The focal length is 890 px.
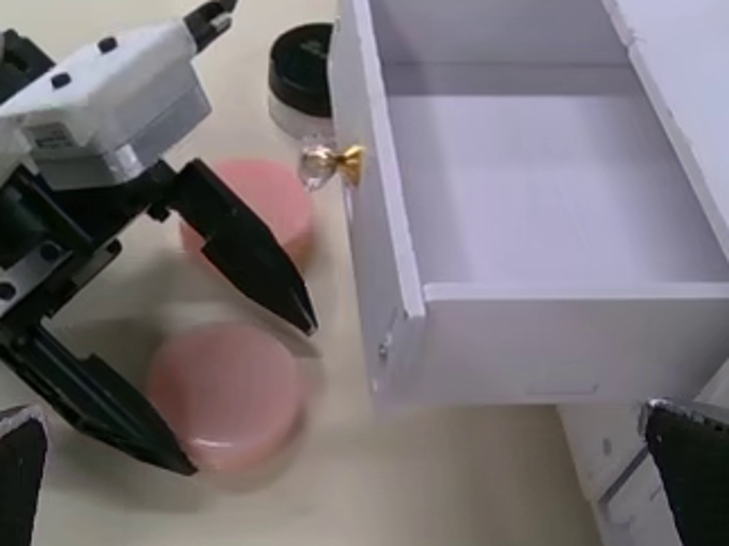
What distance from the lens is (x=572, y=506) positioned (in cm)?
30.9

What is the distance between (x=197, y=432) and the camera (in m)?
0.297

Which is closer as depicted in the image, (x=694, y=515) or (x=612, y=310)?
(x=694, y=515)

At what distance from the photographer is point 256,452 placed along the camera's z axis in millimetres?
298

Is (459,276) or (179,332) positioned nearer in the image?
(459,276)

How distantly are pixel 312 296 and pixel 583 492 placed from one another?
124mm

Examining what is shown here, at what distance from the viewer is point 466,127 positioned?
302 mm

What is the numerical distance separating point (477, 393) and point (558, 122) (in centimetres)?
11.5

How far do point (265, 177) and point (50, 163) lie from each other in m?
0.133

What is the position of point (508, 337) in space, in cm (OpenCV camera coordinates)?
(3.4, 1.6, 21.7)

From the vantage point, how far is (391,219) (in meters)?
0.228

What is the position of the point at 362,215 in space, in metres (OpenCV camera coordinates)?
(-0.001, -0.016, 0.258)

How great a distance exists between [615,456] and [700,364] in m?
0.054

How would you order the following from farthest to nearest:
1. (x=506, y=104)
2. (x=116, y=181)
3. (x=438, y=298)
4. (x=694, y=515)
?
1. (x=506, y=104)
2. (x=116, y=181)
3. (x=438, y=298)
4. (x=694, y=515)

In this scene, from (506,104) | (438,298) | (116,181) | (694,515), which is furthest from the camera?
(506,104)

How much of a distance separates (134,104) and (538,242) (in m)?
0.124

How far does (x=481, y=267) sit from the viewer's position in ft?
0.865

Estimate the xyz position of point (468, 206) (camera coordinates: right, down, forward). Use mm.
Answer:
(31, -20, 279)

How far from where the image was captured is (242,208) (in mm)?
319

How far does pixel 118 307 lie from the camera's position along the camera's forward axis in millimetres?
333

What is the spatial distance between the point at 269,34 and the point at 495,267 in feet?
0.781

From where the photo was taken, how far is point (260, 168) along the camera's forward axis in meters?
0.384

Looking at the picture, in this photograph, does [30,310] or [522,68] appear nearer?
[30,310]
